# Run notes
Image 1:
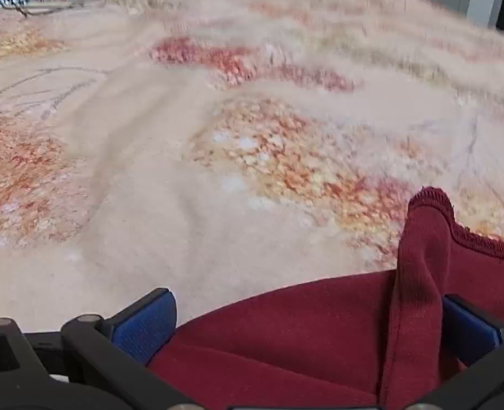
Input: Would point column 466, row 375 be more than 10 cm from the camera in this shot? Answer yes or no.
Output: No.
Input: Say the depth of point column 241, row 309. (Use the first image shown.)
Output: Approx. 13.4 cm.
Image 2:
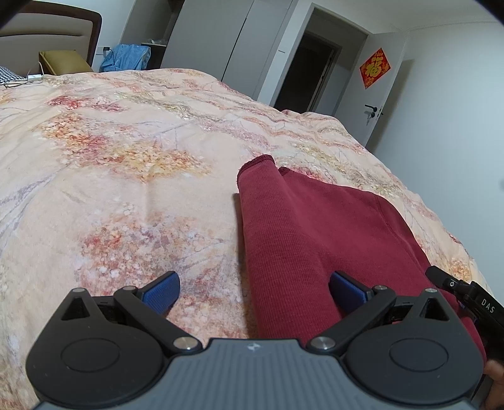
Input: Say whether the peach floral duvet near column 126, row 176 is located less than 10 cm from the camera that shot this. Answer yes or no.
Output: No.
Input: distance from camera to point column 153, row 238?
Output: Approx. 15.9 cm.
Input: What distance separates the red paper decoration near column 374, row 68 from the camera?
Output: Approx. 197.1 cm.
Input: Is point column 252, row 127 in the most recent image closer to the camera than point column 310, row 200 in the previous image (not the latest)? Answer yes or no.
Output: No.
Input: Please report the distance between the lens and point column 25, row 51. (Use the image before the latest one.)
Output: Approx. 38.3 cm.
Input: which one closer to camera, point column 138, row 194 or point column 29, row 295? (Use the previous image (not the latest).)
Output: Point column 29, row 295.
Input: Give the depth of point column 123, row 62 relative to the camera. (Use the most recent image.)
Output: Approx. 179.3 cm.
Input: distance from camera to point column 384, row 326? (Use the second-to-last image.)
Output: Approx. 12.9 cm.
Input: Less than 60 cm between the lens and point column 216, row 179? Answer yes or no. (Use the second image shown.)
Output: Yes.
